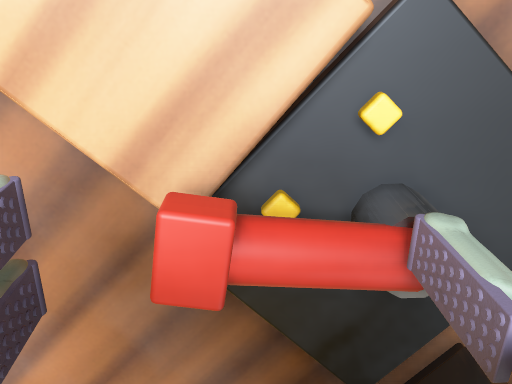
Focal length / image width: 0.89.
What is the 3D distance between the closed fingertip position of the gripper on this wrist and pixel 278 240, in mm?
16

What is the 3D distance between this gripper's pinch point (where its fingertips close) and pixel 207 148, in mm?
42

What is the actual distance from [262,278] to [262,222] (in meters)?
0.02

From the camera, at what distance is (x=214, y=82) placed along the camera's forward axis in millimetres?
149

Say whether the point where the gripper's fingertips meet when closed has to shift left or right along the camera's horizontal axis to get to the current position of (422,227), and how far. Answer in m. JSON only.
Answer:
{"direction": "right", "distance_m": 0.056}

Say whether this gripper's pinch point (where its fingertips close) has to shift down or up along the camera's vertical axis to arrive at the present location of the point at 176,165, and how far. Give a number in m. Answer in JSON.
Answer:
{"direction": "up", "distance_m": 0.026}

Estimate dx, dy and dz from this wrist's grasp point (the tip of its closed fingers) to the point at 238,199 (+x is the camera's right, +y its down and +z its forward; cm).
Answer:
(0.1, -1.4, 5.1)

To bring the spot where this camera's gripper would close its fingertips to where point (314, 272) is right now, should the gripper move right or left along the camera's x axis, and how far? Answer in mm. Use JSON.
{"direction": "right", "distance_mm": 26}

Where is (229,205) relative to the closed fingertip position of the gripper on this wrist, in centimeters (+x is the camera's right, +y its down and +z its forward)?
(0.0, -1.3, 0.4)

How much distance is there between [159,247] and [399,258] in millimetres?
73

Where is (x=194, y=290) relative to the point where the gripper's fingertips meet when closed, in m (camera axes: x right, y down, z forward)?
(-0.010, 0.011, 0.001)

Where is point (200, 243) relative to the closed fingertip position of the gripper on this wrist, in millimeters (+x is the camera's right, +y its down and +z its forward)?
(-7, -3, -4)

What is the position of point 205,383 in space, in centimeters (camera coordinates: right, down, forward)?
(-2.5, 9.5, 22.9)

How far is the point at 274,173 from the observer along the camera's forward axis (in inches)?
7.05

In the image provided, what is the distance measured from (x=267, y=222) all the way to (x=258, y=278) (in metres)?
0.02

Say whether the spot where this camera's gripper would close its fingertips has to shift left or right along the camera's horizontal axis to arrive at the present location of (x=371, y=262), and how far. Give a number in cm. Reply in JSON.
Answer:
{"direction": "right", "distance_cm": 4.4}

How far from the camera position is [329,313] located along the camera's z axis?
202mm

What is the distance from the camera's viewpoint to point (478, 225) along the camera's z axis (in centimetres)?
18.8

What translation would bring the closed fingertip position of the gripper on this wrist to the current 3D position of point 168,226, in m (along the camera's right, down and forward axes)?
(-0.016, -0.008, -0.006)

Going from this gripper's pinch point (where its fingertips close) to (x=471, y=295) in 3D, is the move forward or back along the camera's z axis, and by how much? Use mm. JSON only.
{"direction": "back", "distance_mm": 25}
